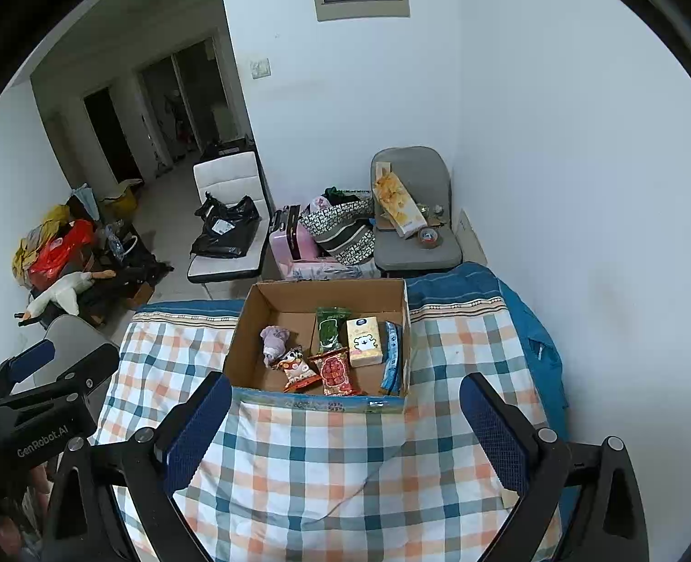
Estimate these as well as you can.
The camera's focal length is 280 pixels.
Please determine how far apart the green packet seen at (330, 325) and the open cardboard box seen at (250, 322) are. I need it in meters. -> roughly 0.171 m
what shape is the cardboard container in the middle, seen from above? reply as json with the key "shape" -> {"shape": "rectangular"}
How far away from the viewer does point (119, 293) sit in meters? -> Looks like 1.625 m.
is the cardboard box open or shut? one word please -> open
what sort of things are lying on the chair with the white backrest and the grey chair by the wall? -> a black plastic bag, an orange and white package
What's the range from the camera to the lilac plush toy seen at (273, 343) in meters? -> Its depth is about 0.560 m.
